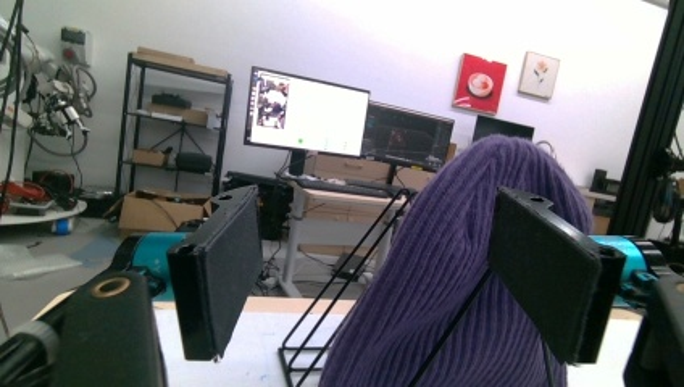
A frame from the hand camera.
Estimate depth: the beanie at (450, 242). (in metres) 0.190
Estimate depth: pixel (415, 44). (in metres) 3.235
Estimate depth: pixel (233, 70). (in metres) 2.986
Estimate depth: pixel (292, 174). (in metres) 1.859
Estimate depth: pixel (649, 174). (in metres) 1.218
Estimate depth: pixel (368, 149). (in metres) 2.022
